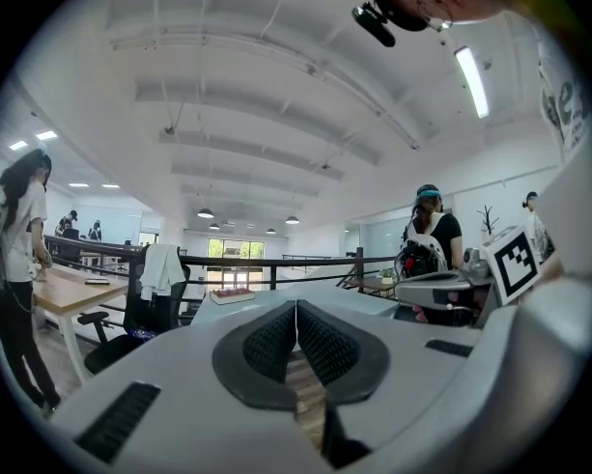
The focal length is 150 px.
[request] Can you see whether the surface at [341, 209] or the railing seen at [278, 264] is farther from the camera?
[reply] Between the surface at [341, 209] and the railing seen at [278, 264], the one lying at greater depth is the surface at [341, 209].
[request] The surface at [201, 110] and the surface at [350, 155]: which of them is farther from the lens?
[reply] In this photo, of the surface at [201, 110] and the surface at [350, 155], the more distant one is the surface at [350, 155].
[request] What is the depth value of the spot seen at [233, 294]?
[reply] The depth at the spot seen at [233, 294] is 0.87 meters.
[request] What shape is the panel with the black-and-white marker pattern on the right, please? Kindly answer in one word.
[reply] Square
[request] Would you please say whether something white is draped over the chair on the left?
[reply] Yes, a white garment or cloth.
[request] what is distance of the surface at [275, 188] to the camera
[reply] Measured from the camera, the surface at [275, 188] is 4.99 meters away.
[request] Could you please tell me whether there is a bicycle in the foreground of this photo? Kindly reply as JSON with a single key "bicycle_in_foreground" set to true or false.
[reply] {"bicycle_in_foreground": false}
